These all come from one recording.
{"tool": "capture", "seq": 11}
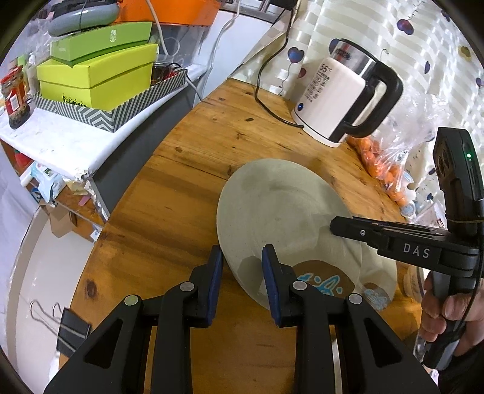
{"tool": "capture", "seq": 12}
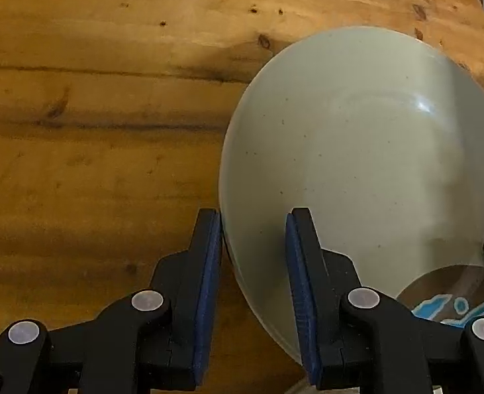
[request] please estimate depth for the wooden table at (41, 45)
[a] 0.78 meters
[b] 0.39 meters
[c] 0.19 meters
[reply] c
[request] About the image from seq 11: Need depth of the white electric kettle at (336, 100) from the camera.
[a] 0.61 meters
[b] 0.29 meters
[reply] b
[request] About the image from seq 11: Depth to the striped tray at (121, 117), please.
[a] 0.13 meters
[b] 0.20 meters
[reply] b
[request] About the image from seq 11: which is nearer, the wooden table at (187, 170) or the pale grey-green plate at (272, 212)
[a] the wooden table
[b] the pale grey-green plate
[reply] b
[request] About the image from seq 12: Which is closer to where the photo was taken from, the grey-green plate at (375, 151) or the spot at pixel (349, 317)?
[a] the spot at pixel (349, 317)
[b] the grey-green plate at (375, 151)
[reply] a
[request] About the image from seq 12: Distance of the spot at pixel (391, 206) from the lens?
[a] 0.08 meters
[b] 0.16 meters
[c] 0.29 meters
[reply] b
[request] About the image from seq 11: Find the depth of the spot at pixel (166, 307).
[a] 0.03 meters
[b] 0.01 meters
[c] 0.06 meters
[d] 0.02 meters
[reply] c
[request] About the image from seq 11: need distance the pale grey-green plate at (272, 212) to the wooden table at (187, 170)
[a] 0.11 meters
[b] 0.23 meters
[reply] a
